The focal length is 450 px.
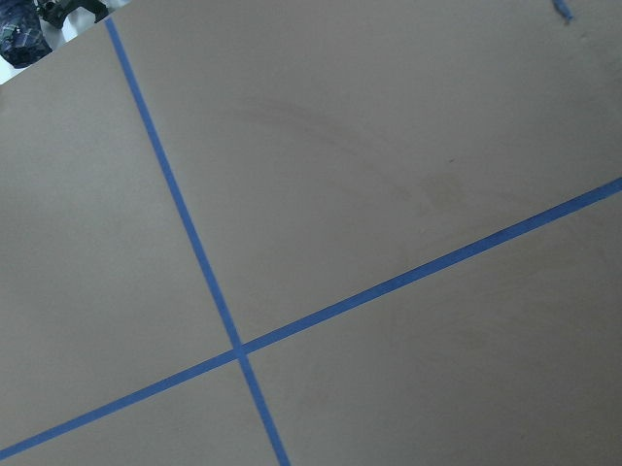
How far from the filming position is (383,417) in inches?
15.98

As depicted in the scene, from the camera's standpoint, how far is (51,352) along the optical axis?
0.49 metres

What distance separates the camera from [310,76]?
1.470 feet

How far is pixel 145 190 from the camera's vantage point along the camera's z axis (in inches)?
18.93

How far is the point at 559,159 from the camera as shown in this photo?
15.29 inches

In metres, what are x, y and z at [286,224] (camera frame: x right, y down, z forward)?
(-0.025, -0.011, 0.441)

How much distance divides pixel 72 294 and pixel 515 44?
0.51 meters

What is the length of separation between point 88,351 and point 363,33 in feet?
1.42

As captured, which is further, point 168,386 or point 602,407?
point 168,386

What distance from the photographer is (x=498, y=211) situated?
39.7 centimetres

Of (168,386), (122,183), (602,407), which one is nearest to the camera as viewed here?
(602,407)

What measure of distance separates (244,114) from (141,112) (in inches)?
4.71

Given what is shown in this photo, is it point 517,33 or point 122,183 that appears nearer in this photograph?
point 517,33

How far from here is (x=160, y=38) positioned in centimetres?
49.2

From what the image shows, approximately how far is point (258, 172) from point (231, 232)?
66 mm

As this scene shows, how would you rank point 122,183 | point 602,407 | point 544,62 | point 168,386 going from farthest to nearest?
point 122,183 → point 168,386 → point 544,62 → point 602,407

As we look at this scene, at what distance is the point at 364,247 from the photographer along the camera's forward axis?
422 mm

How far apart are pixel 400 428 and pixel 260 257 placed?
20.3 cm

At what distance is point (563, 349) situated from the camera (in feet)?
1.24

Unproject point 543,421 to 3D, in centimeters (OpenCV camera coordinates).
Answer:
(19.4, 15.5, 37.6)

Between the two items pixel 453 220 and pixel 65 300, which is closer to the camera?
pixel 453 220

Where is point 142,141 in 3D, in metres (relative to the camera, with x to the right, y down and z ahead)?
(-0.182, -0.102, 0.487)

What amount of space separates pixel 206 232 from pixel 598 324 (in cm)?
36.3
